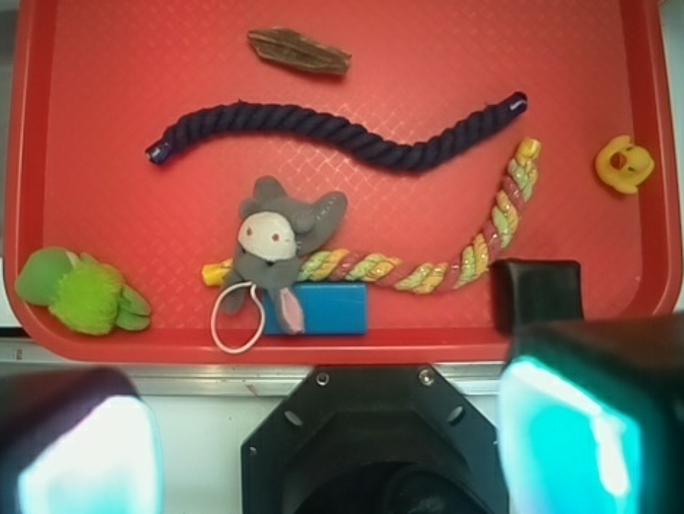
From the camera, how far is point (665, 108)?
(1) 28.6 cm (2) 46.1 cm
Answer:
1
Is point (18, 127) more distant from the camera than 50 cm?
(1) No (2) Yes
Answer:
1
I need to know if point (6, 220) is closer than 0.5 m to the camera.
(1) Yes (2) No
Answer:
1
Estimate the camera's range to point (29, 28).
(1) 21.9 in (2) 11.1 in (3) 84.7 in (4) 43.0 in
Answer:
2
